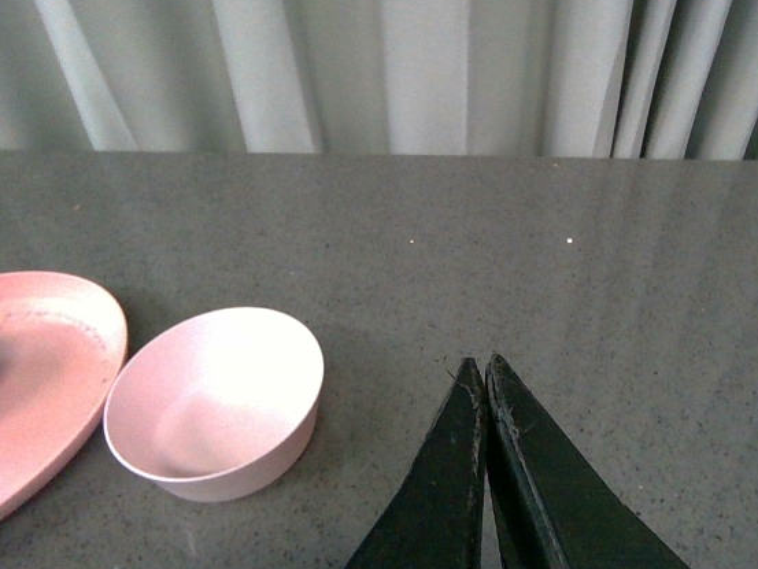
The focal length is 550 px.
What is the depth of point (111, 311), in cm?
38.7
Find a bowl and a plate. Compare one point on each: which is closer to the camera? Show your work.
Bowl: at (211, 407), depth ≈ 34.7 cm
Plate: at (62, 324), depth ≈ 40.2 cm
Compare the depths: 34.7 < 40.2
Answer: bowl
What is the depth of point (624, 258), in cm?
47.9
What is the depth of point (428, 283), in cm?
45.0
